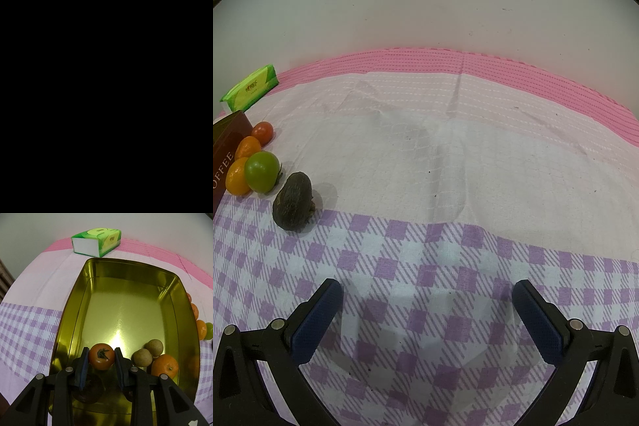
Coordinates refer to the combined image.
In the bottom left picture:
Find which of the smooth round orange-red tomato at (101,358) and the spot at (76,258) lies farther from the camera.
The spot at (76,258).
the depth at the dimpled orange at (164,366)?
10 cm.
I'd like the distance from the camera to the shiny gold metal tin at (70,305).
12 cm.
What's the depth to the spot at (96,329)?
14 cm.
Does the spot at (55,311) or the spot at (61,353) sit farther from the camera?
The spot at (55,311).
